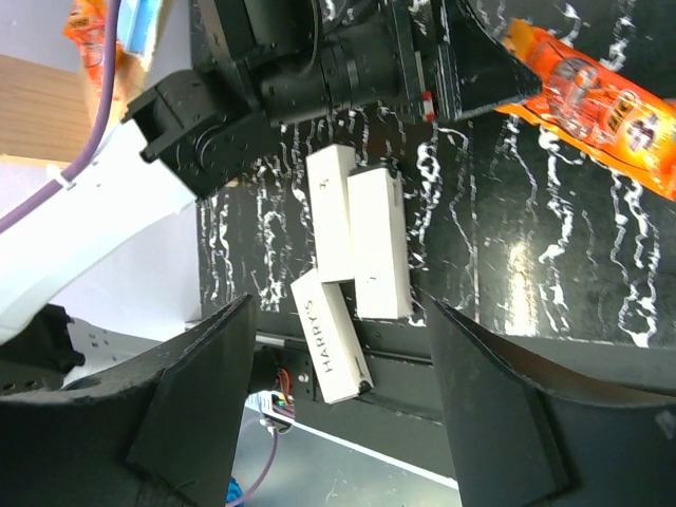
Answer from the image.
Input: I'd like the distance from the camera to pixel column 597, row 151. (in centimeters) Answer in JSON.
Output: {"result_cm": 33.0}
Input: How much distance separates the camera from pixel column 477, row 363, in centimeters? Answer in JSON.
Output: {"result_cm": 9.3}
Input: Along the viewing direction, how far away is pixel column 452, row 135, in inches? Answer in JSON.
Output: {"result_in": 17.0}
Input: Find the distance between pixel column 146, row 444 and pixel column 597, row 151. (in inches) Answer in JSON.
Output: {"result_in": 14.6}
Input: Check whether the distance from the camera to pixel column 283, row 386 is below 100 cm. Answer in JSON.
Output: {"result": true}
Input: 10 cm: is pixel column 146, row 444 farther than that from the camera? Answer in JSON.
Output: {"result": false}
